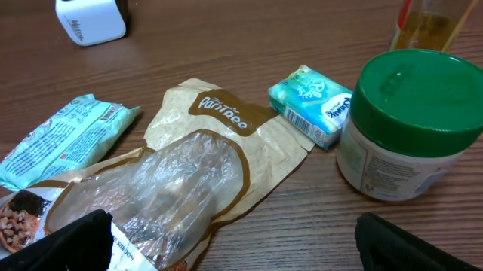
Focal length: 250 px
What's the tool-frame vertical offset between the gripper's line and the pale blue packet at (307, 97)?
up: 0.4 inches

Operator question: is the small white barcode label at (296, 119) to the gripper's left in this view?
no

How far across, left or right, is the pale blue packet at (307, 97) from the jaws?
right: 2.3 inches

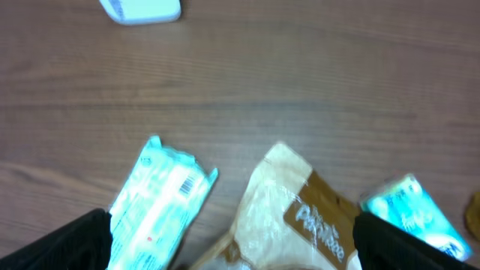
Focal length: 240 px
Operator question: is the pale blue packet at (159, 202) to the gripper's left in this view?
yes

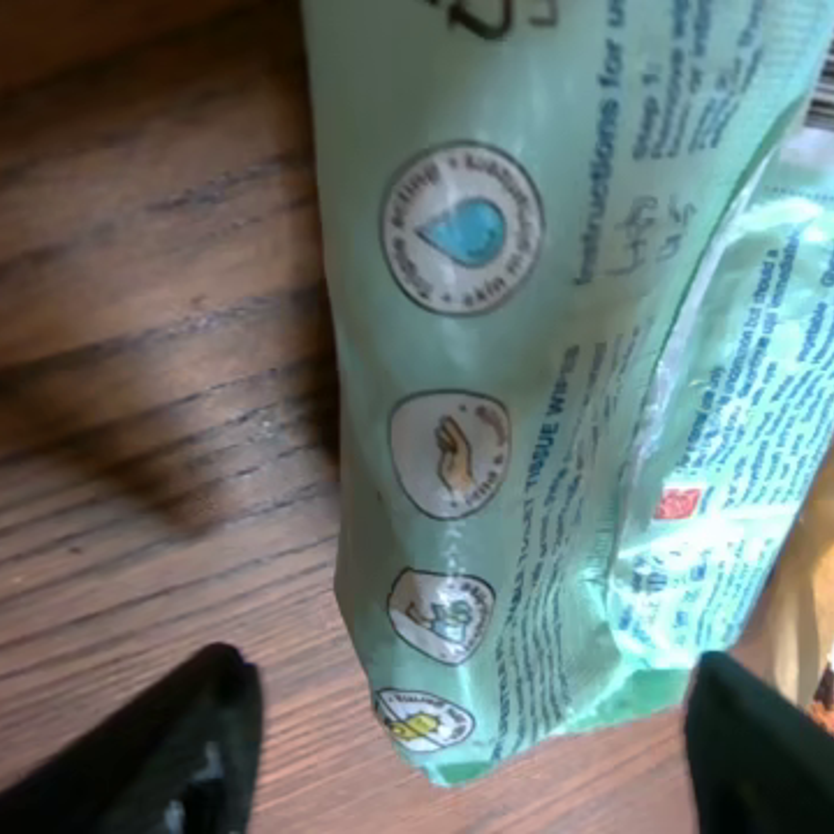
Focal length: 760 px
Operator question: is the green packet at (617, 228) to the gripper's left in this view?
no

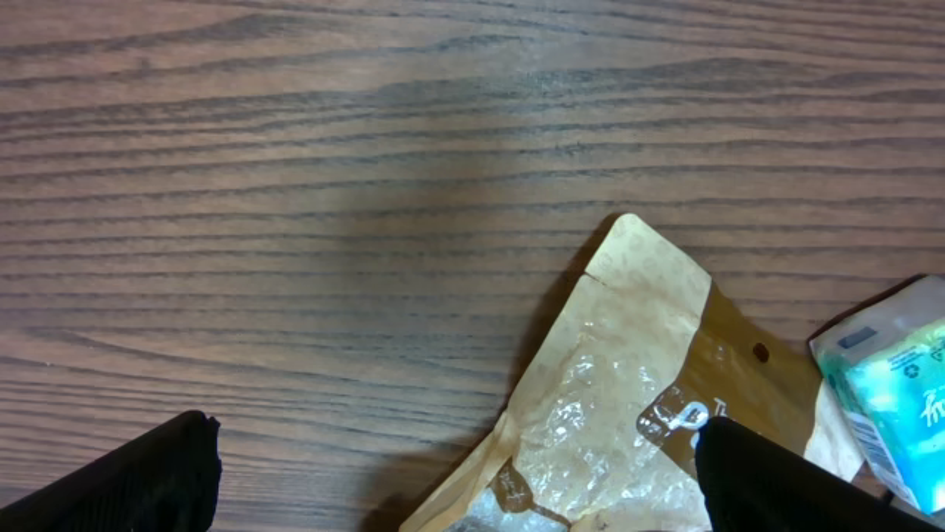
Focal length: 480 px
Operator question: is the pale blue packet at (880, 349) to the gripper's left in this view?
no

